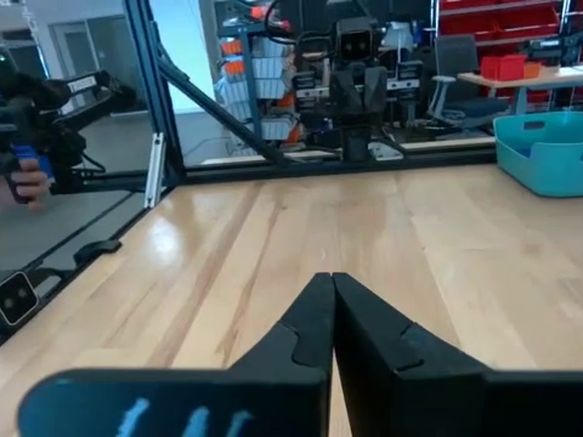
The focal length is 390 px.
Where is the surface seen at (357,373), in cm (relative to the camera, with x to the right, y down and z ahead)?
(1.3, 3.0, 7.7)

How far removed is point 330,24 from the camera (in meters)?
0.575

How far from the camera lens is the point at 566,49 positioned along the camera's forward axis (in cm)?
216.5

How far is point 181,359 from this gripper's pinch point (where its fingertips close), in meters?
0.258

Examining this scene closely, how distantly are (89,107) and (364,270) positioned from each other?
601 mm

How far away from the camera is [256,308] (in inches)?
14.89

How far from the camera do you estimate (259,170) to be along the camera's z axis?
74.2 centimetres

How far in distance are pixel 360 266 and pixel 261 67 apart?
249.3 cm

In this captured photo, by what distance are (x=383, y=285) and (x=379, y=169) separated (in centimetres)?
36.2

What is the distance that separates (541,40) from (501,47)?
1320 mm

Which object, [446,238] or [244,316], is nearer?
[244,316]

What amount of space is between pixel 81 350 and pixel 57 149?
21.93 inches

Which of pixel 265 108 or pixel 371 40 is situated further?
pixel 265 108

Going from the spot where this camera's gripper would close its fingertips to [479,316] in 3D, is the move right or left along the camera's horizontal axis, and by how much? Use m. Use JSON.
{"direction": "right", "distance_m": 0.149}

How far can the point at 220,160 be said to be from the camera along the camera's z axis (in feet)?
2.800

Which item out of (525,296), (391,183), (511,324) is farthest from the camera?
(391,183)

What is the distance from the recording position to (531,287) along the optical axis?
0.361m

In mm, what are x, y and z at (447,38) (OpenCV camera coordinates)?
(1238, -1432, 3098)

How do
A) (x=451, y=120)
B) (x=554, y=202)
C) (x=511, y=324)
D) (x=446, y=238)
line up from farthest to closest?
(x=451, y=120) → (x=554, y=202) → (x=446, y=238) → (x=511, y=324)

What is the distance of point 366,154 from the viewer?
713 mm

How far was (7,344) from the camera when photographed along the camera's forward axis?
1.204 feet

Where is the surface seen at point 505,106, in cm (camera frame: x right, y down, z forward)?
(174.8, -91.7, 318.0)

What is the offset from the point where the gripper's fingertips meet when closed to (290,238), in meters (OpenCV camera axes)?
(-0.012, 0.007, 0.397)

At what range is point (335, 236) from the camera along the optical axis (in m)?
0.500

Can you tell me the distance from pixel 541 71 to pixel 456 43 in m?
1.051

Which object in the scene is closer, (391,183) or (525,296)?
(525,296)

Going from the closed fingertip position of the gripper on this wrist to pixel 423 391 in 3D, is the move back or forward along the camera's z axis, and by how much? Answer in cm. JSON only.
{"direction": "back", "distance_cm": 6.1}
